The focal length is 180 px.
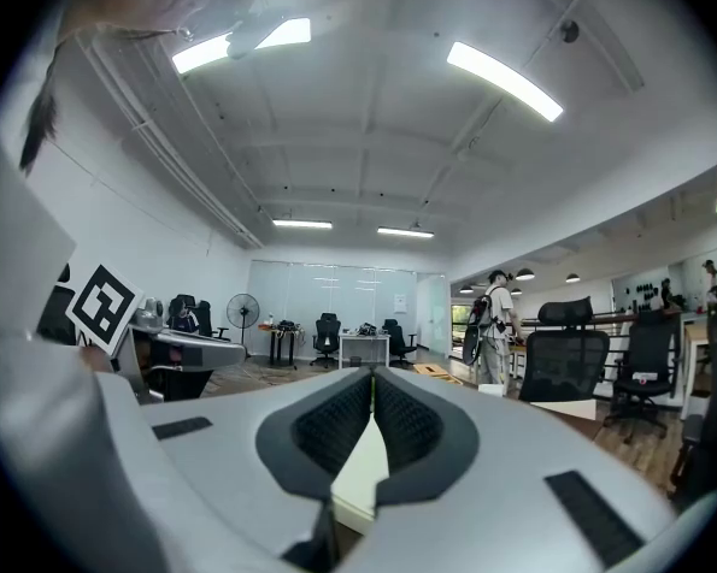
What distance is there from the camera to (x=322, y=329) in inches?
148.61

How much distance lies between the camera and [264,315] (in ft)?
13.902

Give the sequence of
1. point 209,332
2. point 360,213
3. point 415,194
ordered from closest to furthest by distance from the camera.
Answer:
point 209,332
point 415,194
point 360,213

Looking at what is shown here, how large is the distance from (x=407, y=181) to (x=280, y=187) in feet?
9.073

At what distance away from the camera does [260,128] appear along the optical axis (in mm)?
2124

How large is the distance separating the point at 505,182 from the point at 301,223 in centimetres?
410.0

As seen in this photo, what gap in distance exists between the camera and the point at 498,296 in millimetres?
1765

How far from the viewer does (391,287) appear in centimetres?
458.1

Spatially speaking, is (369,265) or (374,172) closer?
(374,172)

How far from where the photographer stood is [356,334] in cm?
352.7

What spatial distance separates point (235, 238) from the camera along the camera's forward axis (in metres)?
3.982

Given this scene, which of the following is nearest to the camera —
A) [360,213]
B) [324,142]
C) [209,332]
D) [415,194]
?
[324,142]

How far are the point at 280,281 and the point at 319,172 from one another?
2.717 meters

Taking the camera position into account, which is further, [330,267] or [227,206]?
[330,267]

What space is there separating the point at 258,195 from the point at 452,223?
15.861 feet

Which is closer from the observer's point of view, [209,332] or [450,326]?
[209,332]

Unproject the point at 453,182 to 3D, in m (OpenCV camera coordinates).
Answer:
(1.862, -2.070, 2.989)

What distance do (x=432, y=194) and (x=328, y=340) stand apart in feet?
12.469

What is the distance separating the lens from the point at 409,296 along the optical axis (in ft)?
15.021

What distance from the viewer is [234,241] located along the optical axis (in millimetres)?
3946

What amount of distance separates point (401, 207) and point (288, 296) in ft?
11.197

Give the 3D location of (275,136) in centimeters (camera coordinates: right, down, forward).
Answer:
(-138.3, -237.8, 227.9)

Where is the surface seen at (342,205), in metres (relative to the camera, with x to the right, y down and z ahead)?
(-0.362, -1.786, 3.776)
